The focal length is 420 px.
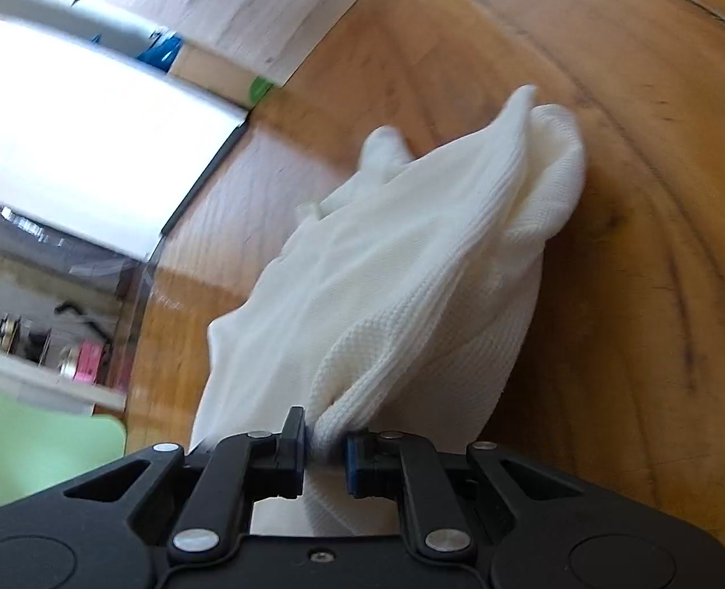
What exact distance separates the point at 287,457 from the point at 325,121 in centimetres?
61.0

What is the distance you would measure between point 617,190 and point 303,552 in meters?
0.251

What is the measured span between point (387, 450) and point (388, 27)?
66.0 cm

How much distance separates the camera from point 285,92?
0.881 meters

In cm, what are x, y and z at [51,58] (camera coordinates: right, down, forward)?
(-79.8, -65.0, 77.4)

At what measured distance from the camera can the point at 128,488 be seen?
0.226ft

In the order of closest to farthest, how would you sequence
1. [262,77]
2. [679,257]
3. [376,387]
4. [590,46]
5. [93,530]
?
[93,530], [376,387], [679,257], [590,46], [262,77]

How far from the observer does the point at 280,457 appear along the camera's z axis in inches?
3.63

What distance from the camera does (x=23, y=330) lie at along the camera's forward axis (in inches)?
65.37

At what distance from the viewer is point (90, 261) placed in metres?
1.899

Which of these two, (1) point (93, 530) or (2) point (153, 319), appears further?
(2) point (153, 319)

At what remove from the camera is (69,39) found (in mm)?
744

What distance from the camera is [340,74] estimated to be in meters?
0.651

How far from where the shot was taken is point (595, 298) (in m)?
0.210

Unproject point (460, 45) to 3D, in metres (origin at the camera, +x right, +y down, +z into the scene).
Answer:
(0.113, -0.270, 0.399)

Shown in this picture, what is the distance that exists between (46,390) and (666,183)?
1343 millimetres

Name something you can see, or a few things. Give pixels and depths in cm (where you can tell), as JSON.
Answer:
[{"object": "wooden floor", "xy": [643, 96], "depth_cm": 21.0}, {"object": "white knitted garment", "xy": [414, 290]}]

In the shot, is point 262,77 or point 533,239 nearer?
point 533,239
